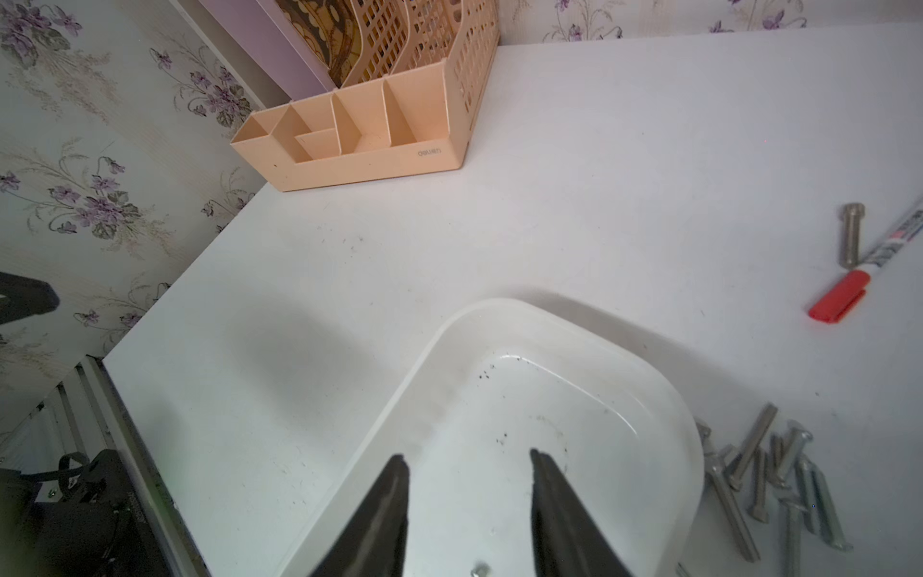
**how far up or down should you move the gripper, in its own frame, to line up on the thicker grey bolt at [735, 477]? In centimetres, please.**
8.6 cm down

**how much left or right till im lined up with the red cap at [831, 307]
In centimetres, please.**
23.7 cm to the right

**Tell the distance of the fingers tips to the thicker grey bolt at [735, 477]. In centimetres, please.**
18.7 cm

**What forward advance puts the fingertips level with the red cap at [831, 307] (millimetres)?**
120 mm

